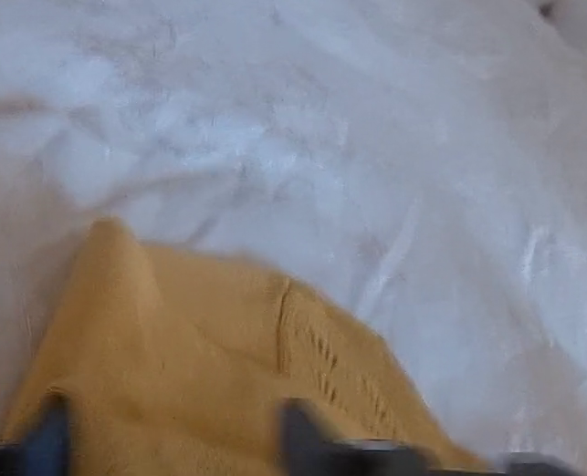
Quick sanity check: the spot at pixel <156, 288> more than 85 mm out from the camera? Yes
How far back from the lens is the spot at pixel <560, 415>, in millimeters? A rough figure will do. About 348 mm.
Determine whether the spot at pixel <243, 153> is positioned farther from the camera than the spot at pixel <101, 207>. Yes
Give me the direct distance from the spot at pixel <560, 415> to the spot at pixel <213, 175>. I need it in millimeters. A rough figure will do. ~231 mm
